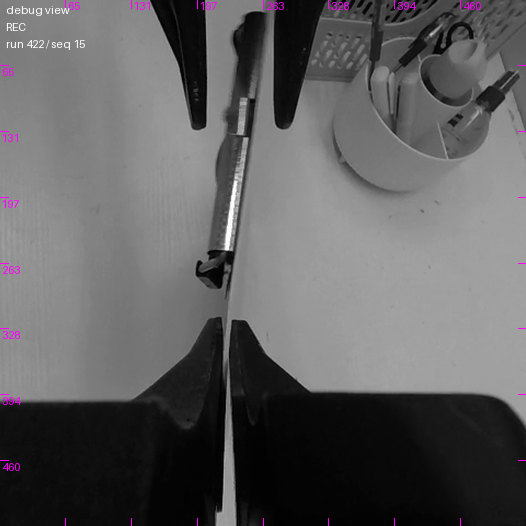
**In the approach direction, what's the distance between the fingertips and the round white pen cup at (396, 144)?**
0.283 m

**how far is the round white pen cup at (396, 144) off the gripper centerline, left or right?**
0.167 m right

